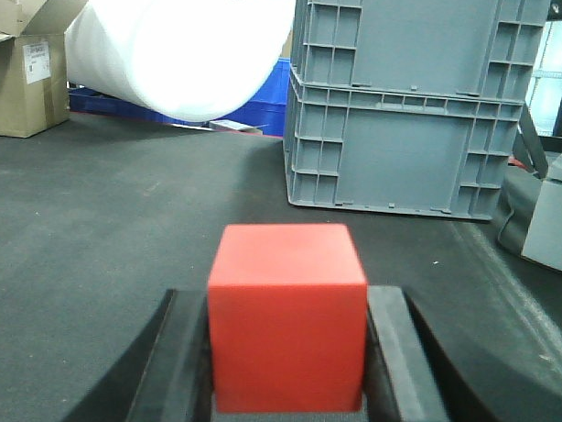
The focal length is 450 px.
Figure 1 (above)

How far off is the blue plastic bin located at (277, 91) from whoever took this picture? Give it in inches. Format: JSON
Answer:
{"estimate_in": 66.1}
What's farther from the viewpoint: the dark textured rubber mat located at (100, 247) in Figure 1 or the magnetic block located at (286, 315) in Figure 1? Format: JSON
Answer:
{"estimate": "dark textured rubber mat"}
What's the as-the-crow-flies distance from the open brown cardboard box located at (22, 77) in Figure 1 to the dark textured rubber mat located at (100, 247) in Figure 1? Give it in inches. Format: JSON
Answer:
{"estimate_in": 27.7}
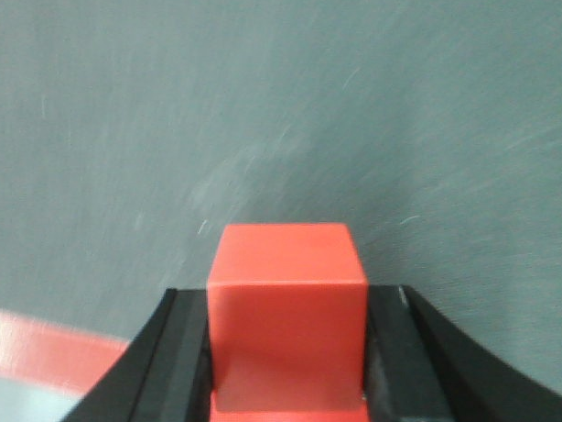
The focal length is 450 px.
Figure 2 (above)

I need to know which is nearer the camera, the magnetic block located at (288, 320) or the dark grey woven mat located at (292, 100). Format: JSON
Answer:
{"estimate": "magnetic block"}
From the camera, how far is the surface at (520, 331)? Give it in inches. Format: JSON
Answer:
{"estimate_in": 8.4}
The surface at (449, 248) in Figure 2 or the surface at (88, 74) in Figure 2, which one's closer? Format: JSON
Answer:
{"estimate": "surface at (449, 248) in Figure 2"}
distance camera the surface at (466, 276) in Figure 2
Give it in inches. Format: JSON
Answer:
{"estimate_in": 8.9}
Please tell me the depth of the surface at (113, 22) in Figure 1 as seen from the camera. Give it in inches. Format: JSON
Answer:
{"estimate_in": 45.5}
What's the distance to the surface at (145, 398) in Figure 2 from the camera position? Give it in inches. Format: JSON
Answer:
{"estimate_in": 3.0}
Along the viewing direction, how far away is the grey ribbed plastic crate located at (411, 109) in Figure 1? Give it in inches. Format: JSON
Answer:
{"estimate_in": 32.4}
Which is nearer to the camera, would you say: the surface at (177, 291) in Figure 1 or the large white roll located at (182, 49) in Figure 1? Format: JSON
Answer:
{"estimate": "surface at (177, 291) in Figure 1"}
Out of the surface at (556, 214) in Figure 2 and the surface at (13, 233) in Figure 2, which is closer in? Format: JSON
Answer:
{"estimate": "surface at (556, 214) in Figure 2"}
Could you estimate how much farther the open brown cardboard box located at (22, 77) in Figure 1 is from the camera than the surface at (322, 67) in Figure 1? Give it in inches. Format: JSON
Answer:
{"estimate_in": 12.8}
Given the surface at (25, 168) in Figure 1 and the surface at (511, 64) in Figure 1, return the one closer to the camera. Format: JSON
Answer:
{"estimate": "surface at (511, 64) in Figure 1"}
